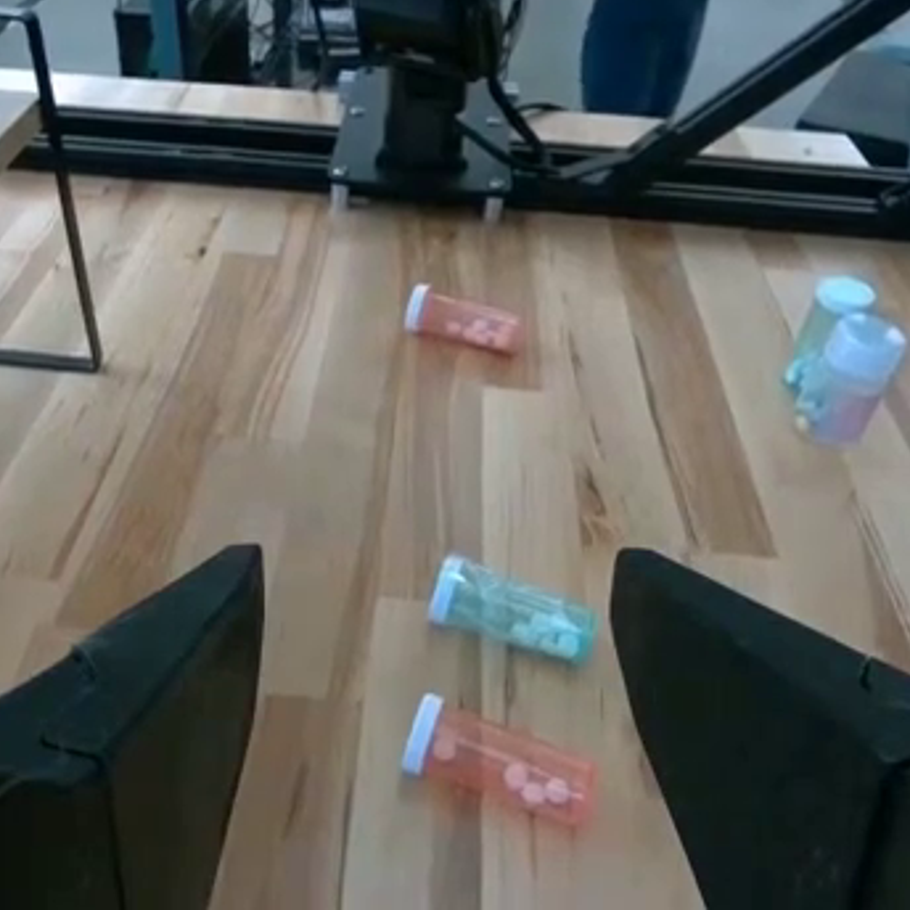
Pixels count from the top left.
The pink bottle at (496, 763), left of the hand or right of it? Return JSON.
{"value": "right"}
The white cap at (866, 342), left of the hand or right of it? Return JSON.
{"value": "right"}
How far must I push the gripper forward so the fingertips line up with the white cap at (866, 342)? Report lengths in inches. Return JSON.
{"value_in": 12}
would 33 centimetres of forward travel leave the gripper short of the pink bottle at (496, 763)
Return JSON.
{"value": false}
